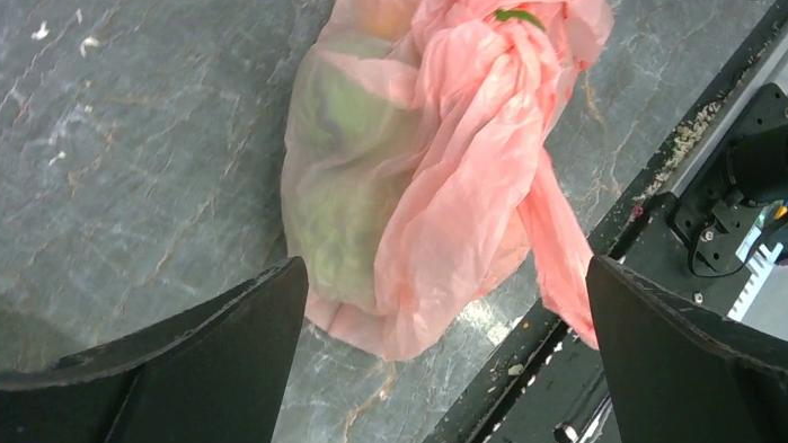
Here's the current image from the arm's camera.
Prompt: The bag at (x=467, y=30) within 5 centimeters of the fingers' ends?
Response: No.

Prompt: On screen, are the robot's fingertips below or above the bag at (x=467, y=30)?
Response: Below.

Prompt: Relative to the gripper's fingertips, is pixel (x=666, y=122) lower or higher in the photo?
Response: Higher.

